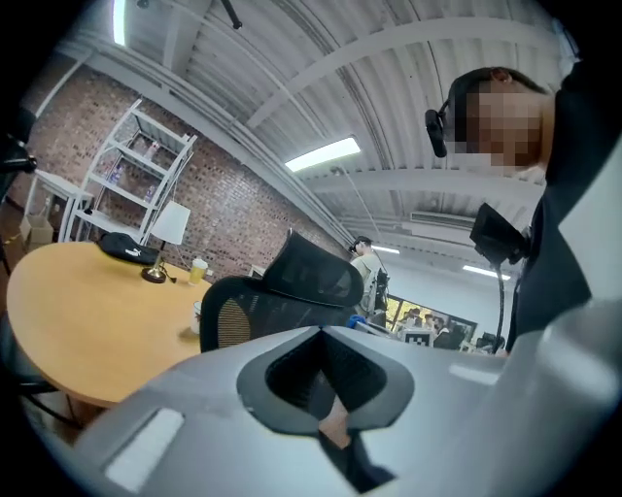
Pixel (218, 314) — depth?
0.228 meters from the camera.

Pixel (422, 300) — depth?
3.646 meters from the camera.

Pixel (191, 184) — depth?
1.736 meters from the camera.

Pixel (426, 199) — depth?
2.154 meters from the camera.

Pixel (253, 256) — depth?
2.786 meters from the camera.

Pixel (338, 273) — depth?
0.461 meters from the camera.

